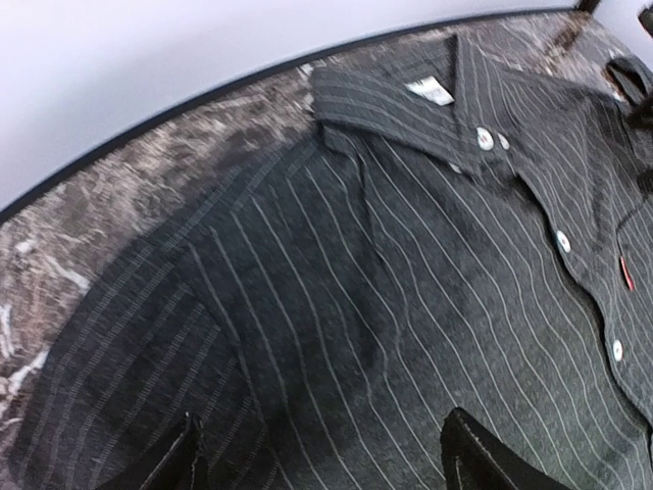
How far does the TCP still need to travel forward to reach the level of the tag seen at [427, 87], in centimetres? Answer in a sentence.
The tag seen at [427, 87] lies ahead of the gripper tips, along the gripper axis, by 19.3cm.

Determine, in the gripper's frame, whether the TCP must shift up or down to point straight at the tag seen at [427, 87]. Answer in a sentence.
For pointing at the tag seen at [427, 87], the required vertical shift in the end effector's frame is up.

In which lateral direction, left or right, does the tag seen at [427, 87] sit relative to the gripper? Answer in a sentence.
Relative to the gripper, the tag seen at [427, 87] is on the right.

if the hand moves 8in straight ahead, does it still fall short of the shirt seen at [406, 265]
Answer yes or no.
No

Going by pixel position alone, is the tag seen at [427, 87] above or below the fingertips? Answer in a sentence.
In the photo, the tag seen at [427, 87] is above the fingertips.

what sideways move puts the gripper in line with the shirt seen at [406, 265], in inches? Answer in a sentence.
The side offset from the fingertips to the shirt seen at [406, 265] works out to 1.5in right.

